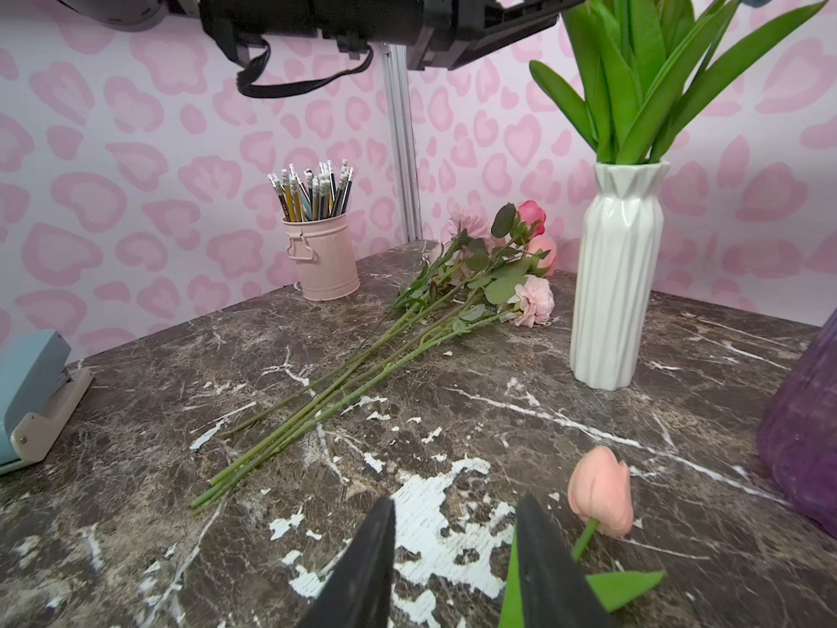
Of left or right, which half of the picture lacks the blue stapler?
Answer:
right
Which is horizontally closer to the right edge of the image, the white vase or the blue stapler?
Answer:
the white vase
Does a band rising from the image's bottom edge touch the blue stapler before it touches the white vase?
Answer:
yes
Starting a slow upward pan at the bottom of the picture, which would a viewer see before the other: the blue stapler or the white vase?
Answer:
the blue stapler
Suppose a sheet of paper hides the photo's right half. Would most of the white vase be hidden?
Answer:
yes
